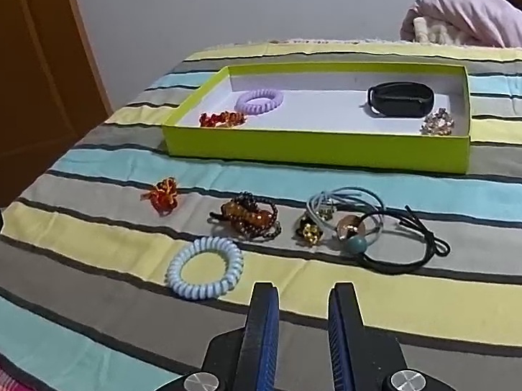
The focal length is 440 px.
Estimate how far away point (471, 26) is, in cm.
73.3
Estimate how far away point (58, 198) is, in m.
0.395
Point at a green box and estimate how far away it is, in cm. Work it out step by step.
Pixel: (324, 94)
Opposite edges: (183, 101), (470, 118)
Apparent span = √((470 - 183)² + (118 - 101)²) = 288 px
Actual span ≈ 29.6 cm
Distance = focal length × actual span / apparent span = 440 × 29.6 / 288 = 45.2 cm
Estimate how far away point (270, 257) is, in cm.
29.7
